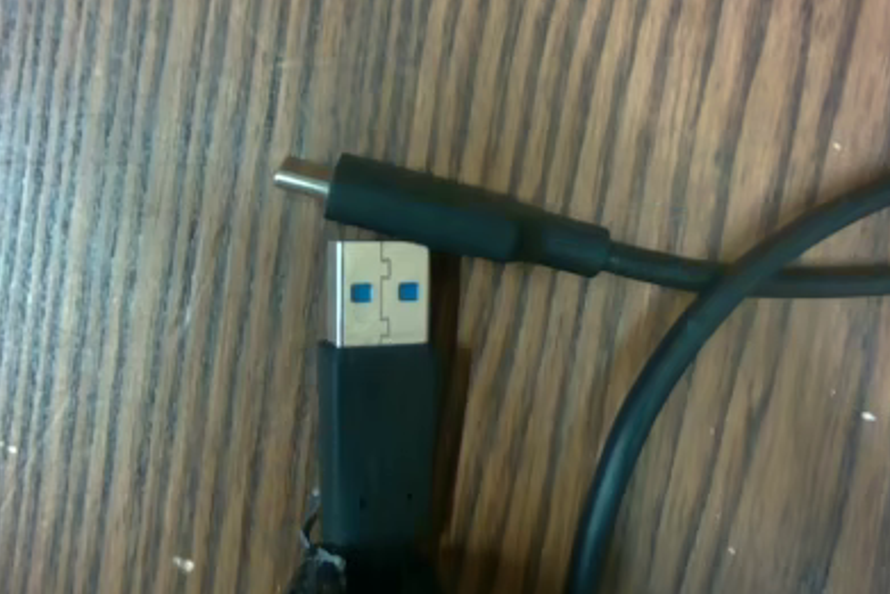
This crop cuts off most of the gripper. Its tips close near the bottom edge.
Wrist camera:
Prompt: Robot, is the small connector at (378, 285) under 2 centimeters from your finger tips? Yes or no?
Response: No.

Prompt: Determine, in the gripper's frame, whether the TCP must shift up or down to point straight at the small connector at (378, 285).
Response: Up.

